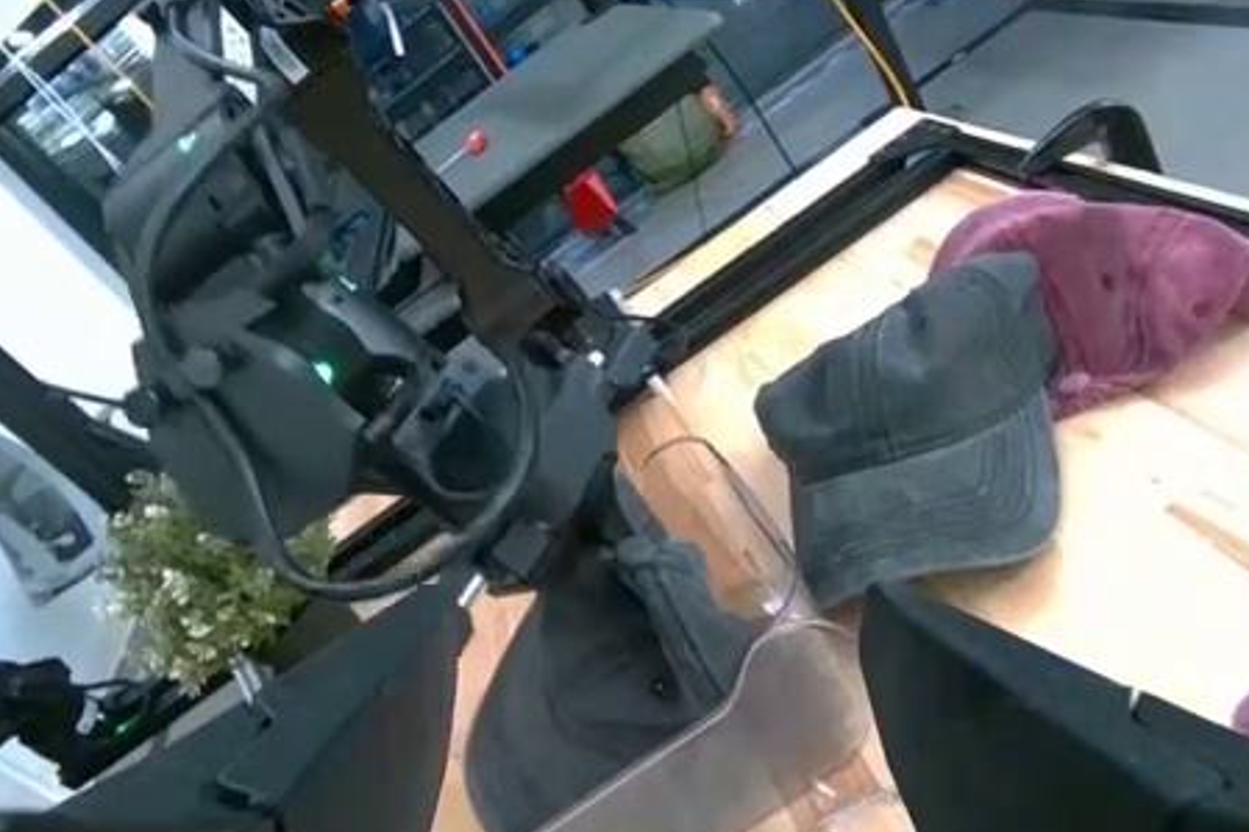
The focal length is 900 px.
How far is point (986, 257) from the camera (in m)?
0.51
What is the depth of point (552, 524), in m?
0.38
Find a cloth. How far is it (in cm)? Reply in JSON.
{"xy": [624, 655], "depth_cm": 40.2}
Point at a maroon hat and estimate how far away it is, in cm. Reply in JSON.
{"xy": [1158, 271], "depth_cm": 45.9}
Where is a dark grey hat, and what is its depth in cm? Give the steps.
Pixel: (902, 418)
Edge pixels: (781, 461), (1044, 398)
Apparent size = sqrt((1044 - 781)^2 + (461 - 398)^2) = 270 px
Real size: about 14.5 cm
Depth = focal length * real size / apparent size = 900 * 14.5 / 270 = 48.3 cm
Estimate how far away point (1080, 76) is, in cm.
249.0
